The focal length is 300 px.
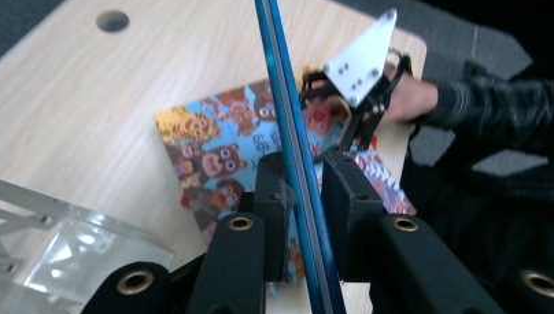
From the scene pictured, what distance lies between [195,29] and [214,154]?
0.25m

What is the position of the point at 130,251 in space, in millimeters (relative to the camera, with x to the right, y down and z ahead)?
(-172, 111, 349)

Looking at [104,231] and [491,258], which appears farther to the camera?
[491,258]

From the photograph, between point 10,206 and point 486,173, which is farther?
point 486,173

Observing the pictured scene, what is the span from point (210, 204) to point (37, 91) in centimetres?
30.1

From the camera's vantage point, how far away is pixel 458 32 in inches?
66.09

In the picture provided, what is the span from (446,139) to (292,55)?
3.842 ft

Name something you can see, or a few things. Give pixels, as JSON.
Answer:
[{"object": "blue book", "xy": [290, 129]}]

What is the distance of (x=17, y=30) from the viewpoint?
1180 mm

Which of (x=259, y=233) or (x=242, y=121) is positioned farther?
(x=242, y=121)

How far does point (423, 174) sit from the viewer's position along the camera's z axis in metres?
0.56

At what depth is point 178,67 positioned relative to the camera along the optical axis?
464mm

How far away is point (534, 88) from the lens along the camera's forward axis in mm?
405

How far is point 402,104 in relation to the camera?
1.258ft

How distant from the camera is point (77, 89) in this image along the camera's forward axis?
42.2 centimetres

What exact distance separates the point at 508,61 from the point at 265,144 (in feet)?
6.18

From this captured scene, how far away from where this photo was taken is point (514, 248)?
39.0 cm

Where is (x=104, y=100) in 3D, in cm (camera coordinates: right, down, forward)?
(-24.5, -8.0, 42.2)
